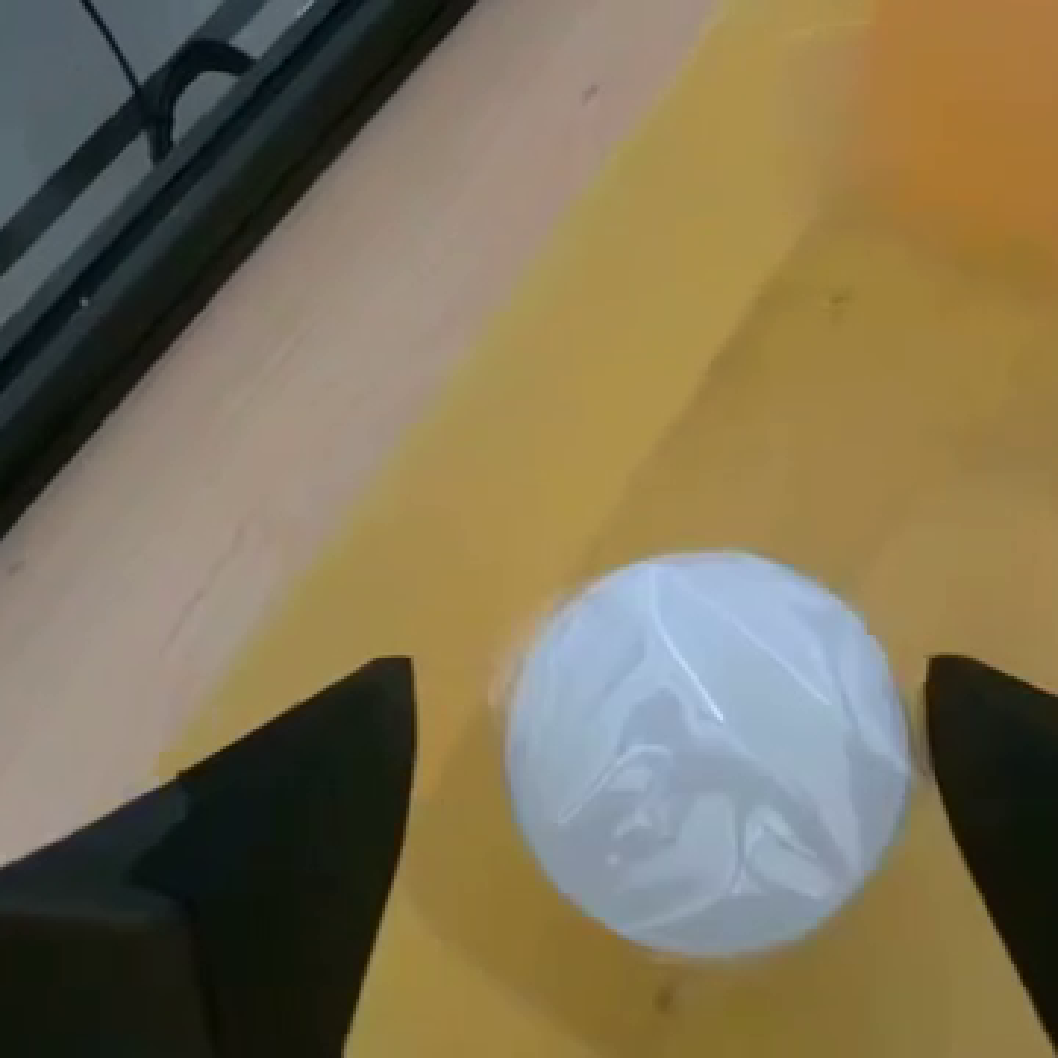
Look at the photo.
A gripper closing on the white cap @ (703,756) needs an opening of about 43 mm.
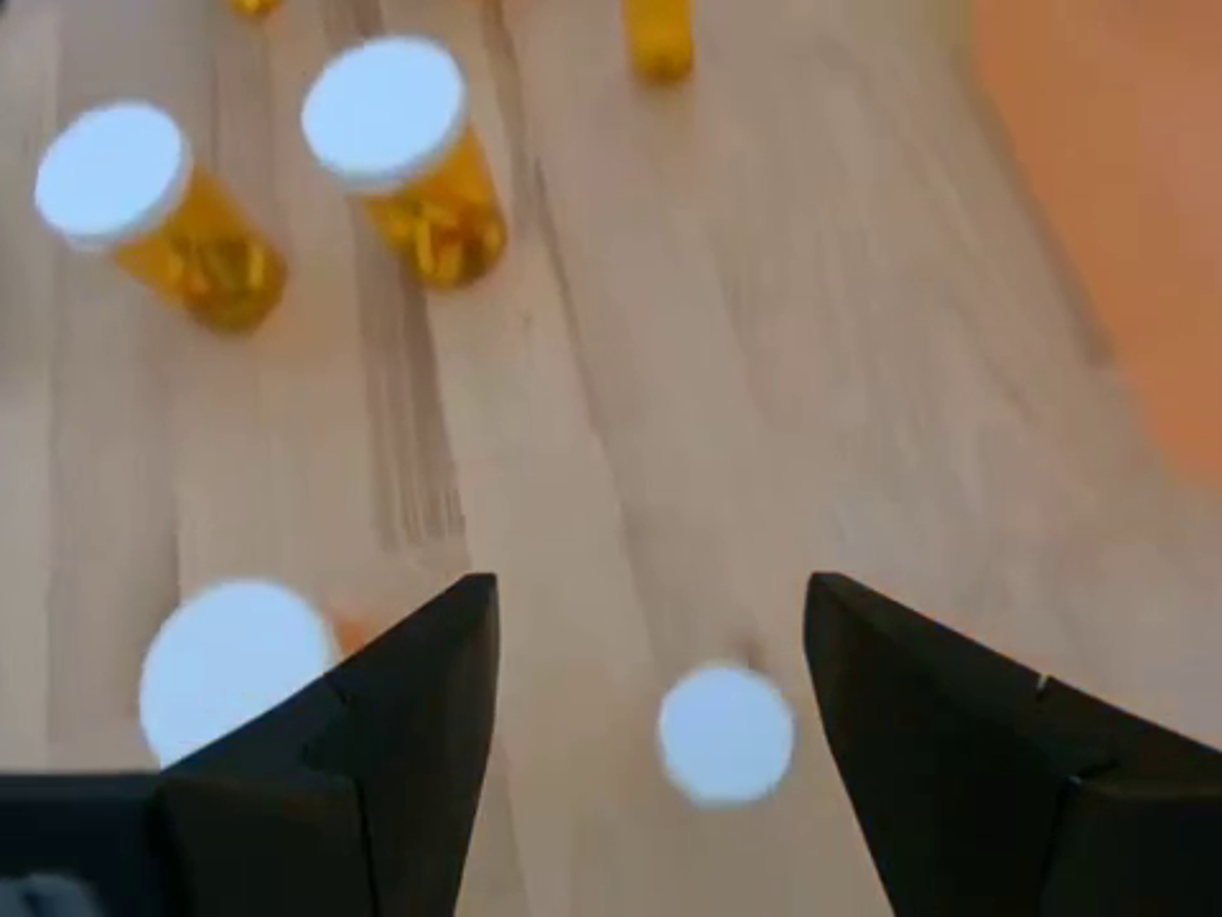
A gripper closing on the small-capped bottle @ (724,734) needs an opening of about 27 mm.
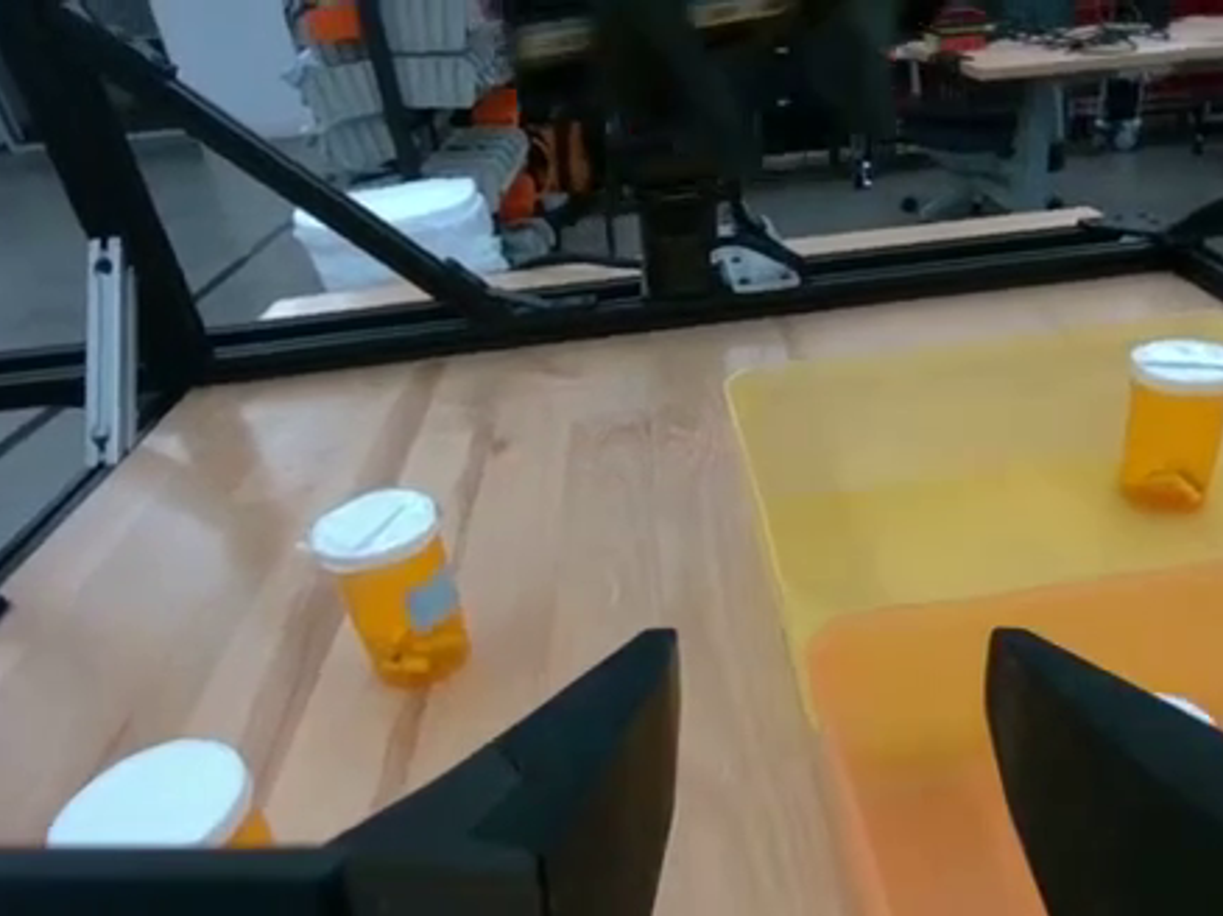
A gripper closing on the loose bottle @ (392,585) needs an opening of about 43 mm.
